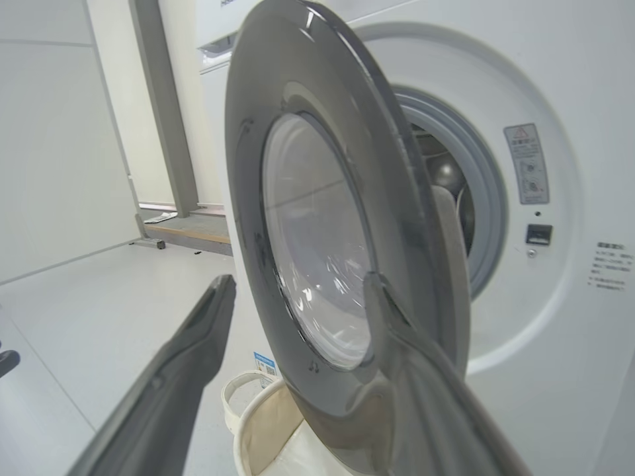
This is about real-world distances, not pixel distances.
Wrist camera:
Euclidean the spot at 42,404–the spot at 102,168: 5 ft
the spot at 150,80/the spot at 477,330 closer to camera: the spot at 477,330
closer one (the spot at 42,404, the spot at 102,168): the spot at 42,404
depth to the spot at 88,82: 6 ft
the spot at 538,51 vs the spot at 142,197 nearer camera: the spot at 538,51
